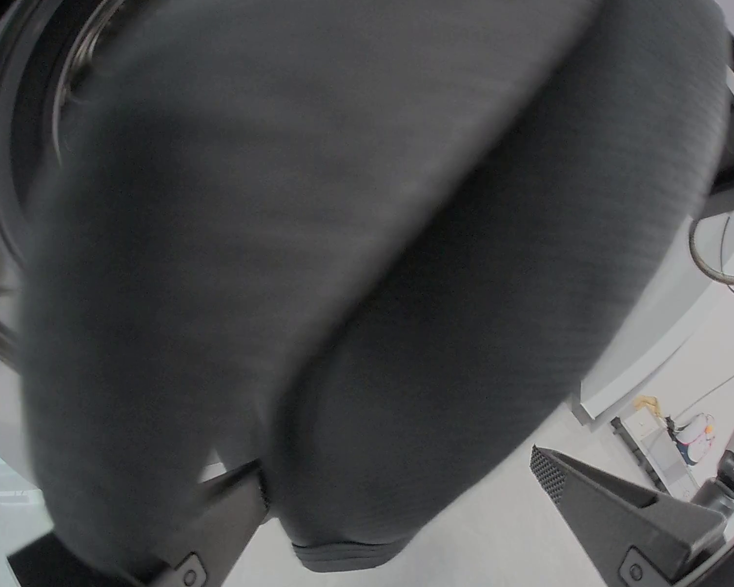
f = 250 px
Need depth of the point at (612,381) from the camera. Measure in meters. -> The point at (612,381) sits about 1.011 m away.
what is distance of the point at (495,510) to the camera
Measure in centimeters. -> 46.8 cm or so.
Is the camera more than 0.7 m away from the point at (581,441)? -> yep
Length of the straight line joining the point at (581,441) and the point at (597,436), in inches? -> About 15.5 in, straight-line.
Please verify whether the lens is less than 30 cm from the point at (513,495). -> nope
